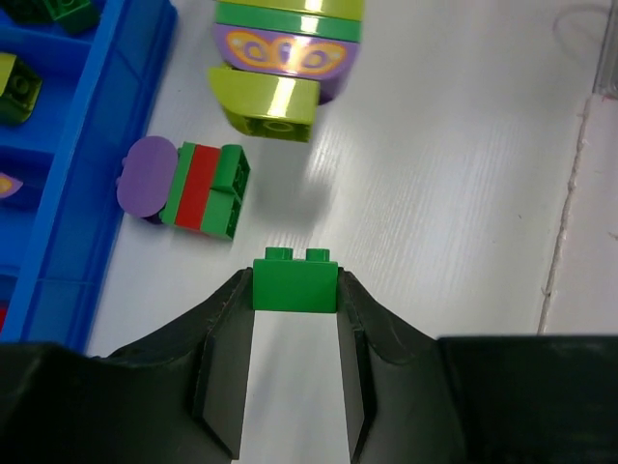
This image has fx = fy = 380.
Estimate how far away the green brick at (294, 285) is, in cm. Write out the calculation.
Actual span ~ 1.9 cm
Edge pixels: (294, 312), (295, 260)
Span in pixels = sqrt((295 - 294)**2 + (312 - 260)**2) = 52 px
Depth = focal length * actual span / span in pixels = 380 * 1.9 / 52 = 13.9 cm
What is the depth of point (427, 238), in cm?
30.5
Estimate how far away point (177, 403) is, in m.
0.060
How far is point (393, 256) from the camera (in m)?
0.302
